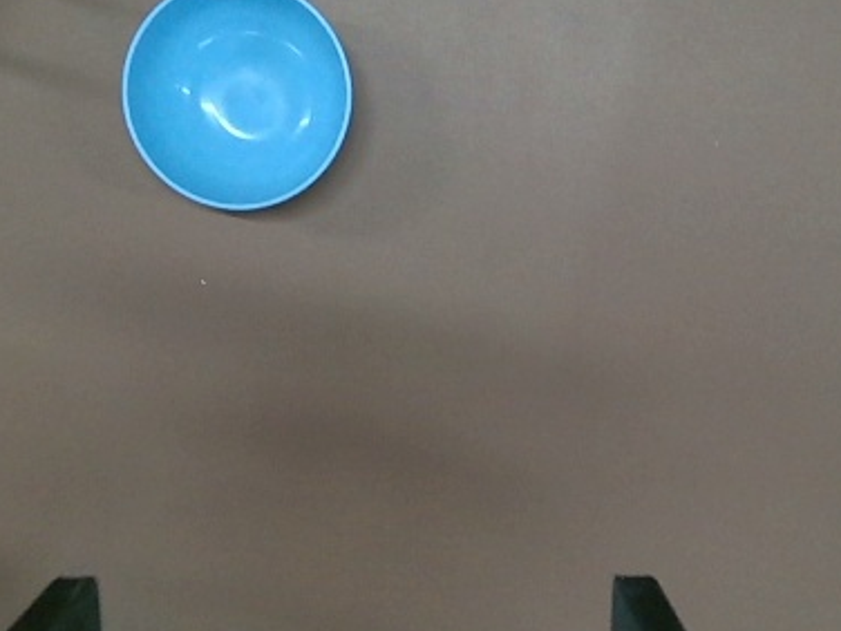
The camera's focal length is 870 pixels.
<question>Robot self-check: advance 69 centimetres in gripper direction; still short of the blue bowl seen at x=235, y=68? True or false?</question>
<answer>False</answer>
<question>sideways offset the blue bowl seen at x=235, y=68 vs gripper
Give it in centimeters. A rough figure will do.</question>
<answer>left 10</answer>
<question>Please report the up or down distance, in the wrist camera image, between the gripper's pointing line and the blue bowl seen at x=235, y=68. Give it in centimeters. A rough figure will do.</question>
<answer>up 15</answer>
